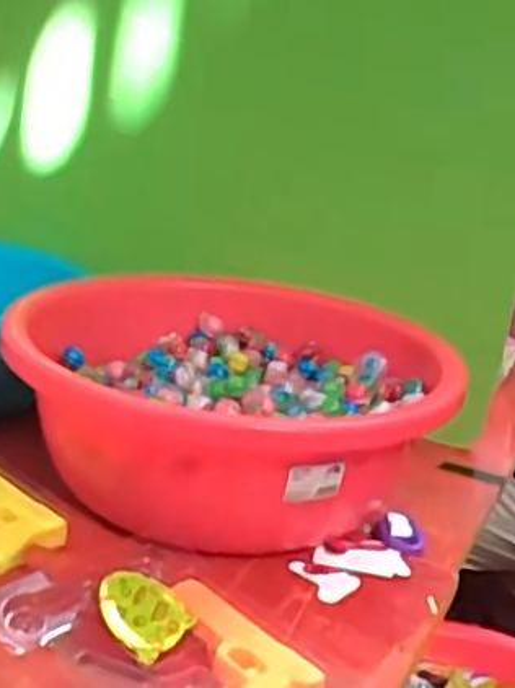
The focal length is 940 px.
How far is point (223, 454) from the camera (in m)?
0.618
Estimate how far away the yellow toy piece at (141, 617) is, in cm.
50.0
